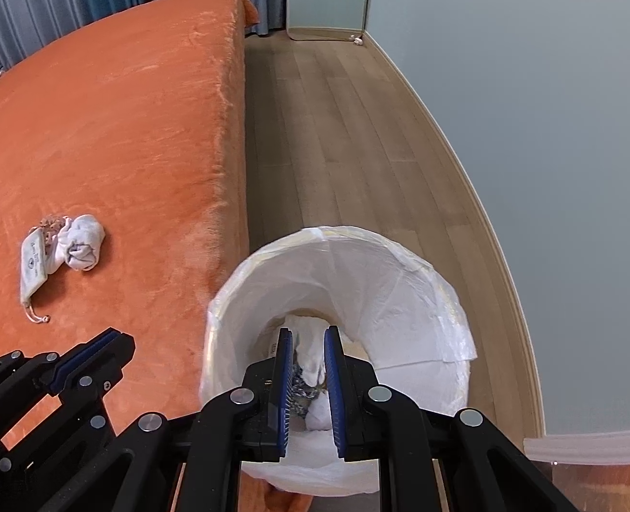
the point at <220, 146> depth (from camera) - 42.5 centimeters.
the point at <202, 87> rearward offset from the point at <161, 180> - 10.7 centimeters.
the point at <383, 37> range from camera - 133.4 centimeters.
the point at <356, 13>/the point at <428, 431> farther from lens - The point at <356, 13>.
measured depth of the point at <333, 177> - 101.1 centimeters.
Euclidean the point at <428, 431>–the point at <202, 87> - 58.7 centimeters.
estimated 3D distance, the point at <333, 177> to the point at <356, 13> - 136.8 centimeters.
